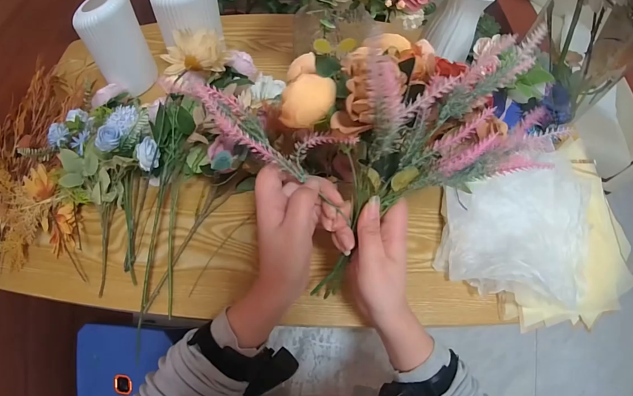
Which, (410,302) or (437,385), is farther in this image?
(410,302)

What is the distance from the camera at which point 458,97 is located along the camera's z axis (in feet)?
0.753

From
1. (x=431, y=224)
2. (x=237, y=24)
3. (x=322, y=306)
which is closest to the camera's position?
(x=322, y=306)

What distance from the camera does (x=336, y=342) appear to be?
1.790ft

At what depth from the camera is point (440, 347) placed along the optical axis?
336 mm

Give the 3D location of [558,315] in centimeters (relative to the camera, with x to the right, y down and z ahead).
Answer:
(38.3, 17.2, 41.5)

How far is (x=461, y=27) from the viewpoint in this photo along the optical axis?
424mm

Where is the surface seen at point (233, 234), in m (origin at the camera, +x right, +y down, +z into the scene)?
(-0.112, 0.047, 0.450)

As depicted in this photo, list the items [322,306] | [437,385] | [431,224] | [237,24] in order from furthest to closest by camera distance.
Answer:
[237,24], [431,224], [322,306], [437,385]

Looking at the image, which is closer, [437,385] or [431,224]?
[437,385]

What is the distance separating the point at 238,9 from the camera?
144.1 centimetres

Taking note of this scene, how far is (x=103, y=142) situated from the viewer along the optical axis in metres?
0.380

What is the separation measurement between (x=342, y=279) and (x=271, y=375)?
13.3cm

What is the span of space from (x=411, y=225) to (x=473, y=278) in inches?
4.57

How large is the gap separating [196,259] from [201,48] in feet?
0.940

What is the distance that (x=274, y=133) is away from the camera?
39.4 centimetres

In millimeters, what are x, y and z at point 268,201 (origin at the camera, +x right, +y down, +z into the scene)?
(-43, 3, 306)

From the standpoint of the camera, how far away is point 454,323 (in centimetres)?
41.3

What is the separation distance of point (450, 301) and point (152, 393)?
1.286ft

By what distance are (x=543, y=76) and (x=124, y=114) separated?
61.1 centimetres

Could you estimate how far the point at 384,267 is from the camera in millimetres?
304

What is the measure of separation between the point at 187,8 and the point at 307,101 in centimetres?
30.3

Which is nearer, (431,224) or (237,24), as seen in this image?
(431,224)
